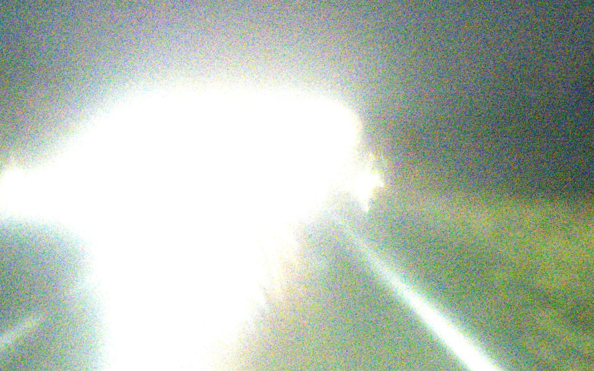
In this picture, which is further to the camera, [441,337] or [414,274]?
[414,274]

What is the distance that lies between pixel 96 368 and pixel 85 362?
14 cm

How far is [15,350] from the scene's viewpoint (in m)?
11.8

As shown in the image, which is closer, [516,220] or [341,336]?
[341,336]

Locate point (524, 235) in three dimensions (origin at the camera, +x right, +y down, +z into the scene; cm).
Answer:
(402, 87, 2680)

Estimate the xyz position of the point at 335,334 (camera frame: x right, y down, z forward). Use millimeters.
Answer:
(327, 1250, 12828)

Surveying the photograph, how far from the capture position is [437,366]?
1091 cm

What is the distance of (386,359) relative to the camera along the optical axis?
11.4 m

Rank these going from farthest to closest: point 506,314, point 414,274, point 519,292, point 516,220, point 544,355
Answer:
1. point 516,220
2. point 414,274
3. point 519,292
4. point 506,314
5. point 544,355

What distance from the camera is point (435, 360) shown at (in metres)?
11.2

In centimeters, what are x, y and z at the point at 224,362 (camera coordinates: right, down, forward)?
(-53, 129, 1116)

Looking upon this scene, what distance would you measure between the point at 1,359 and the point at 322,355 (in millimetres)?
2371

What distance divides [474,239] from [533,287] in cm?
1031

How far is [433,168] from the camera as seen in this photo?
58820 mm

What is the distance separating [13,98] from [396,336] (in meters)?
46.1

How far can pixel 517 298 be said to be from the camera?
53.9ft

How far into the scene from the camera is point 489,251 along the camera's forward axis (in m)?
25.4

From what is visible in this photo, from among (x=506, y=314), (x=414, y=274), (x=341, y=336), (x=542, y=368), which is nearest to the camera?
(x=542, y=368)

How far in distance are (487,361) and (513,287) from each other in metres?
6.18

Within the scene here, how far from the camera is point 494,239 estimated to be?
27698 millimetres

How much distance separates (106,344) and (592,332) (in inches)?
170

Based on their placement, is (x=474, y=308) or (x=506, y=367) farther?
(x=474, y=308)

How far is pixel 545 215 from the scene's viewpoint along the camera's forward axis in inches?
1130
